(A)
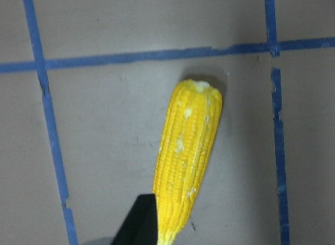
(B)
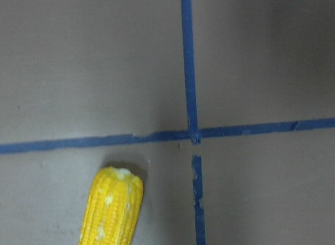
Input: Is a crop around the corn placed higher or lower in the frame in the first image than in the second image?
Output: higher
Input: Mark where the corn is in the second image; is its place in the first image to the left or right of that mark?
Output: right
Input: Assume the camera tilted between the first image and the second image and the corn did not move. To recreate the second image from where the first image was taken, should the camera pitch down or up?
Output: up
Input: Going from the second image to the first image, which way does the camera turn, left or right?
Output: left
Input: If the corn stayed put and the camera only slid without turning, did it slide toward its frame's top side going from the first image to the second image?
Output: yes
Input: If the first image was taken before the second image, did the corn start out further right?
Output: yes
